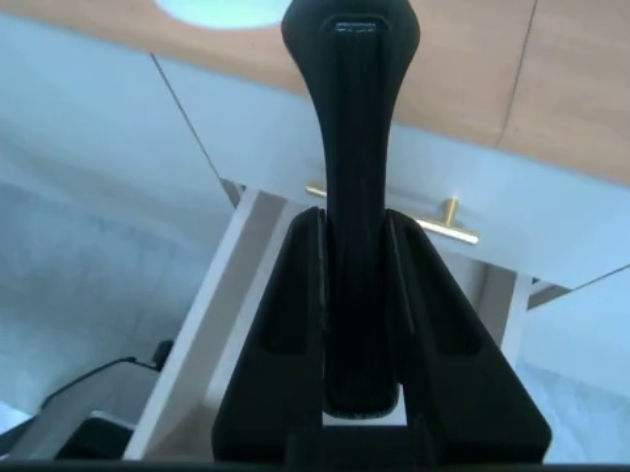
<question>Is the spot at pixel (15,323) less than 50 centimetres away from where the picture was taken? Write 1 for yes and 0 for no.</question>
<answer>0</answer>
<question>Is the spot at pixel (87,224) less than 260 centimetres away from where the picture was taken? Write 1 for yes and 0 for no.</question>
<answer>1</answer>
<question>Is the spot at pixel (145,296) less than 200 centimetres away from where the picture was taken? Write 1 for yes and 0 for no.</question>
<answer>1</answer>
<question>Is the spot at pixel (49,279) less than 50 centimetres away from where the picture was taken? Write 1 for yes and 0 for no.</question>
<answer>0</answer>
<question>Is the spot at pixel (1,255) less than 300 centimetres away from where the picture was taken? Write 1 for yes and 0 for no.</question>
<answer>1</answer>
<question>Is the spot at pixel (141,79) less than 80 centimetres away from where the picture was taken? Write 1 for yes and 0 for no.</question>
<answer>1</answer>
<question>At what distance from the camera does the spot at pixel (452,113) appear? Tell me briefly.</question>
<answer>Depth: 28.7 centimetres.</answer>
